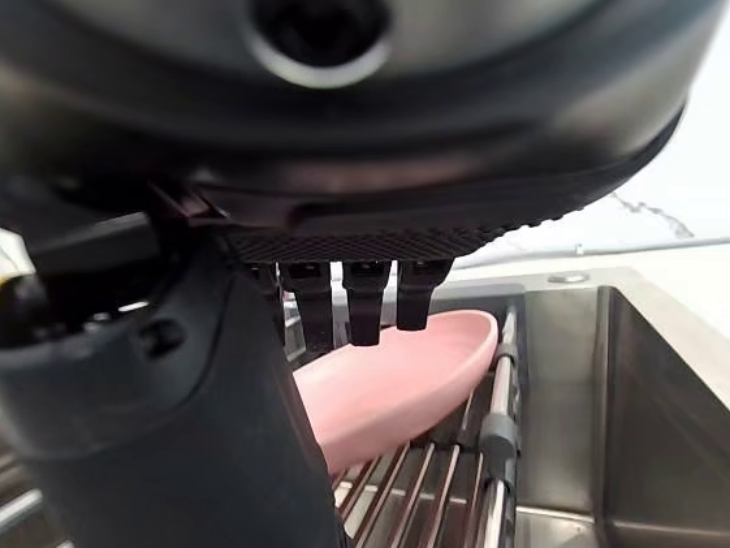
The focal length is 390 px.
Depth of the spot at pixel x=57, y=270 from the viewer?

About 2 inches.

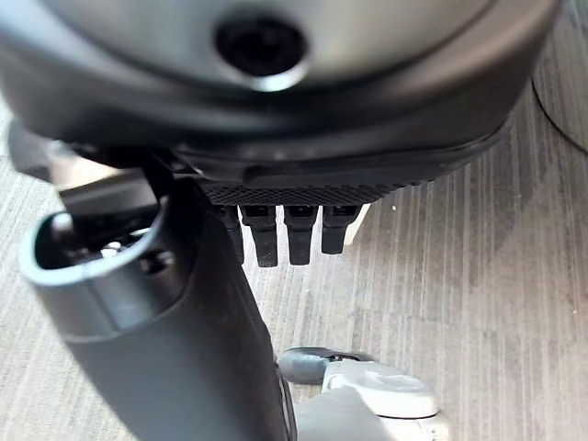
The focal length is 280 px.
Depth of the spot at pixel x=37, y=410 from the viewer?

About 19 inches.

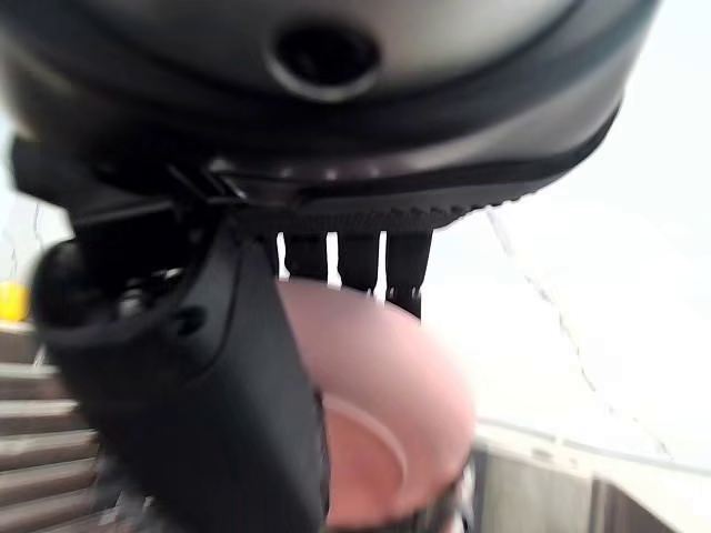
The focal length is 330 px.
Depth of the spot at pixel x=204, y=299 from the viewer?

About 2 inches.

